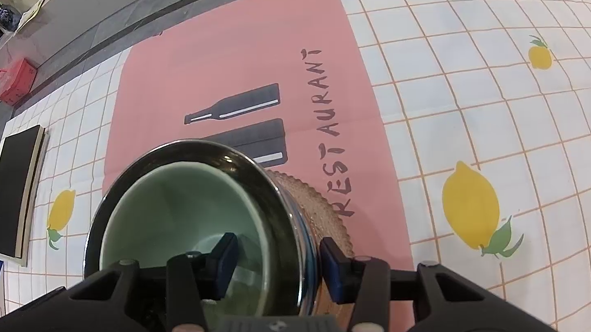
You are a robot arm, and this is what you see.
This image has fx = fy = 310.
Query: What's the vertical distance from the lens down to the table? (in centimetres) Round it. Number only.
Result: 23
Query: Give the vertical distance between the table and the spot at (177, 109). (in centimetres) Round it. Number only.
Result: 0
